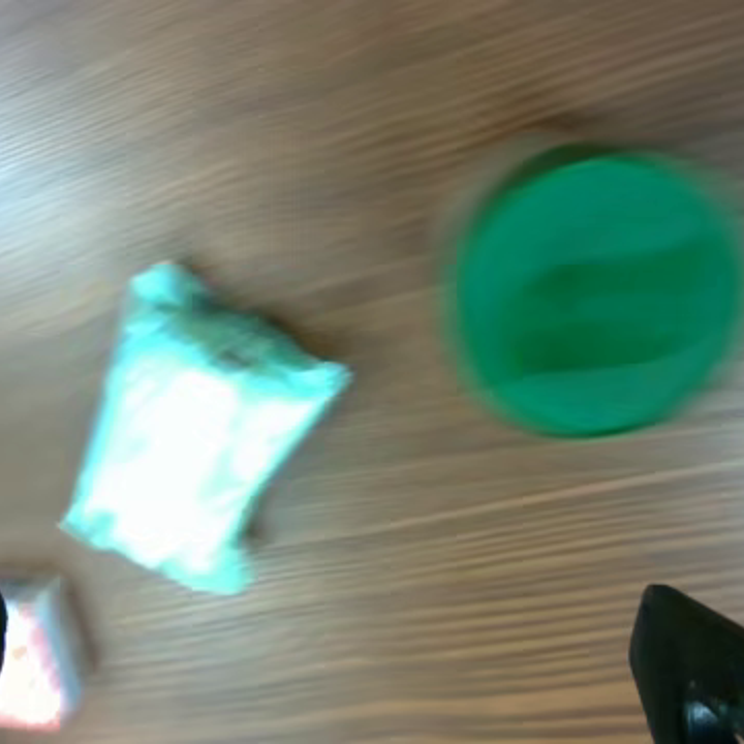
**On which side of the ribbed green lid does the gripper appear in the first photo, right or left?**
left

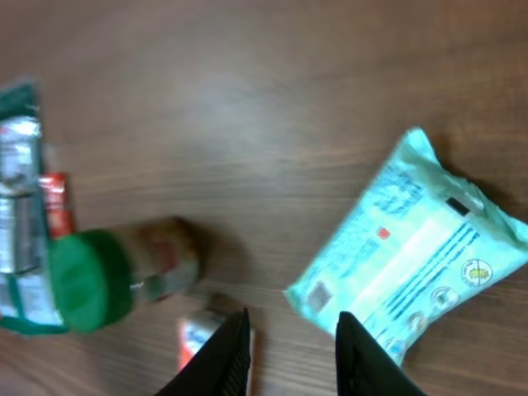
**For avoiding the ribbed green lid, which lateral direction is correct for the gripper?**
right

